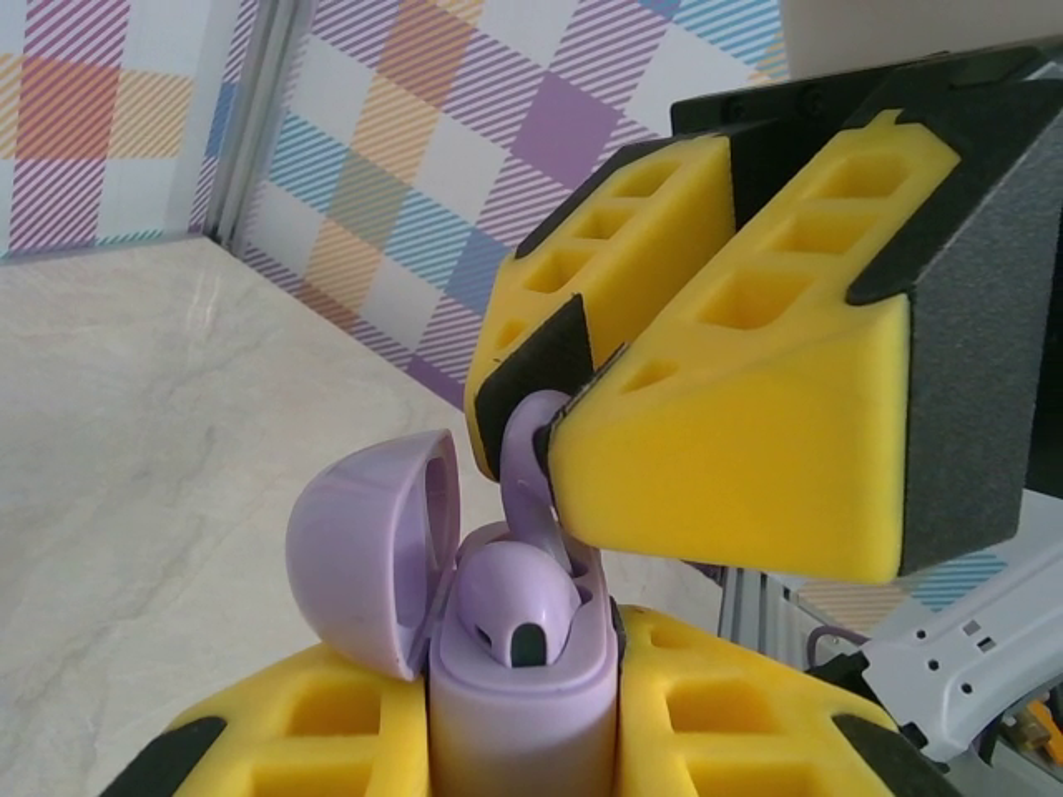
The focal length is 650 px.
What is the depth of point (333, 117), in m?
0.743
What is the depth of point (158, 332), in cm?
58.8
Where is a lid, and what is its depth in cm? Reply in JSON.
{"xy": [374, 523], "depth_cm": 6.4}
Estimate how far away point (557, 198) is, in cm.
68.8
